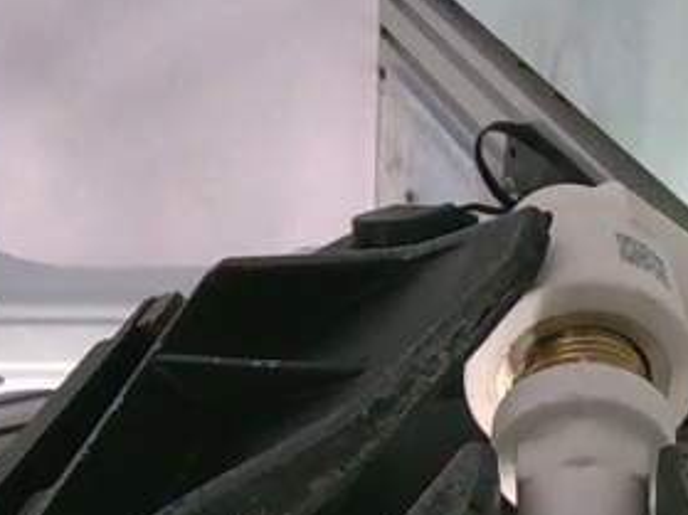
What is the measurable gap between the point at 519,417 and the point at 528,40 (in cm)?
43.2

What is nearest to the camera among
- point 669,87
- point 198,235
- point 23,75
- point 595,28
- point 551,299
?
point 551,299

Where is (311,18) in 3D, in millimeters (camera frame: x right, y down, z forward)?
(-17, -156, 732)

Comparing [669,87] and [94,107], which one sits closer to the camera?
[669,87]

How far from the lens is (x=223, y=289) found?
0.21 metres

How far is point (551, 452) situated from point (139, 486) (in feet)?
0.27

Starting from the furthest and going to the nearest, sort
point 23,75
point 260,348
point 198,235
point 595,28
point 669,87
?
point 198,235
point 23,75
point 595,28
point 669,87
point 260,348

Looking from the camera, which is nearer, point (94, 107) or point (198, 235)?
point (94, 107)

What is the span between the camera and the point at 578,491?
0.424ft

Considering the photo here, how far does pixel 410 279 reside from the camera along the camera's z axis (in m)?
0.18

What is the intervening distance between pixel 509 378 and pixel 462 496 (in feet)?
0.15

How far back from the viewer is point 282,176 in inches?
31.04

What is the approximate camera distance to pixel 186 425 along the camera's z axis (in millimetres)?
199

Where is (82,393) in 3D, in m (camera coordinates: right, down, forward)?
(-0.046, 0.025, 0.209)

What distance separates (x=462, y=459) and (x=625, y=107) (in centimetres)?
36.4

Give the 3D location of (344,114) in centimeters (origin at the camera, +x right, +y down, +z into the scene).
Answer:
(0.4, -10.0, 77.7)

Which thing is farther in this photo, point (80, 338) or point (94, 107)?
point (94, 107)

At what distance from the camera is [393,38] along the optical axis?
728 mm

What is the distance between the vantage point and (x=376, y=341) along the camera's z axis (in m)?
0.18

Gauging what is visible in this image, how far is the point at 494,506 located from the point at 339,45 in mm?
649

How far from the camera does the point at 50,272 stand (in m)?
0.52

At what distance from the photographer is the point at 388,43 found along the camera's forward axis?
2.433ft

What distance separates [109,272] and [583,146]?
0.737 ft
